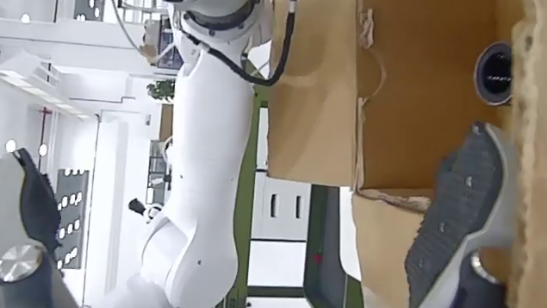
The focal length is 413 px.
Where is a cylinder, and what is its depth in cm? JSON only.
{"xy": [493, 74], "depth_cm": 33.5}
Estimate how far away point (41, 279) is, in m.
0.07
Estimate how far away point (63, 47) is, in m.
6.41
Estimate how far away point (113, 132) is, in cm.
725.4
